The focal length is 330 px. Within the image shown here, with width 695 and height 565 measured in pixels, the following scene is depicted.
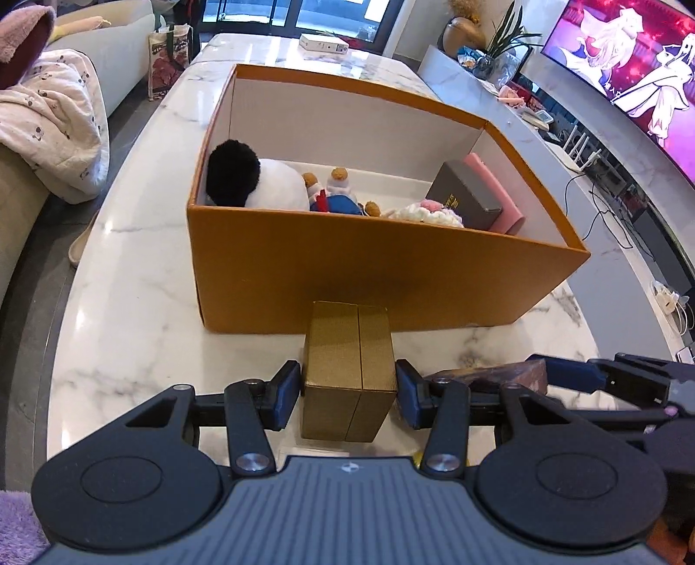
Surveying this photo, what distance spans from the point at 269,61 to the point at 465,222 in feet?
1.873

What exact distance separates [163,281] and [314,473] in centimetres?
22.4

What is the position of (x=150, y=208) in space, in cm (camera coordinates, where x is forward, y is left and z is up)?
(26.2, 19.0, 7.8)

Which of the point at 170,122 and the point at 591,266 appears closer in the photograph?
the point at 170,122

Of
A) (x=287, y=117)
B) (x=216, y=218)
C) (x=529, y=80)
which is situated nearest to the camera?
(x=216, y=218)

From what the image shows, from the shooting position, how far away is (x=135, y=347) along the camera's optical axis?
0.633ft

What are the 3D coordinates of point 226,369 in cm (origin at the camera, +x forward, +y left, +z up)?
(20.7, 8.4, -5.4)

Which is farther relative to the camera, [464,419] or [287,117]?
[287,117]

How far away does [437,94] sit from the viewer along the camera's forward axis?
1.986m

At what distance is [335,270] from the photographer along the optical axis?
17.8cm

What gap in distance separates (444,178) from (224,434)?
0.304m

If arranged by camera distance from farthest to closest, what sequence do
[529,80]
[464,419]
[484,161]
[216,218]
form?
1. [529,80]
2. [484,161]
3. [216,218]
4. [464,419]

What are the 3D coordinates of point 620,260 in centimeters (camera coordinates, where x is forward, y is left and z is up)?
(85.2, -96.7, 11.0)

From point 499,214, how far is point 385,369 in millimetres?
227

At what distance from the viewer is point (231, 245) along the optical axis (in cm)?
14.7

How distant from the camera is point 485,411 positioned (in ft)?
0.290

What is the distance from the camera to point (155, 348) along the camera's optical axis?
0.649ft

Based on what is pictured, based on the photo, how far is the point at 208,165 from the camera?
177mm

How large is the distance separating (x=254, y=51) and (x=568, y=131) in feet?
4.872

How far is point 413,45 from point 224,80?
8.313 feet

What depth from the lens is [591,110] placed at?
106.1cm

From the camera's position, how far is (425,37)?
2055 mm
